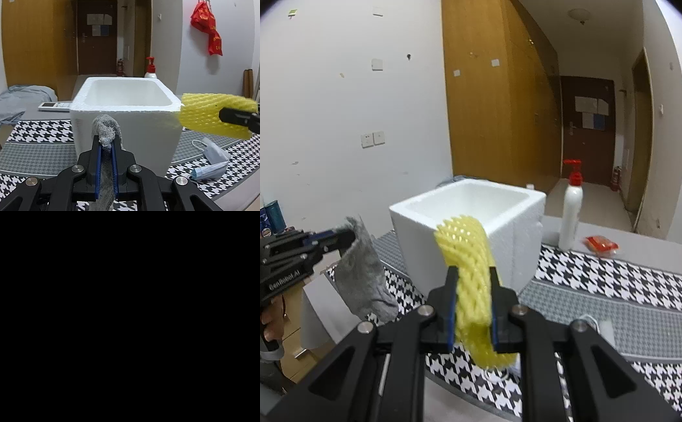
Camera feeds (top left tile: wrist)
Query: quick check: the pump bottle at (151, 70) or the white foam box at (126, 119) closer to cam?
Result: the white foam box
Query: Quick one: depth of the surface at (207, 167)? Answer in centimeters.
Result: Its depth is about 26.6 centimeters.
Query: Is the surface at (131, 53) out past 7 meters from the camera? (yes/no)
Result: no
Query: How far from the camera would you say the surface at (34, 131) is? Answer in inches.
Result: Looks like 15.0 inches.
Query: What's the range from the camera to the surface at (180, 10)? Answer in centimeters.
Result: That's 129.5 centimeters.
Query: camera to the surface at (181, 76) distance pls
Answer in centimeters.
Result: The depth is 155.9 centimeters.
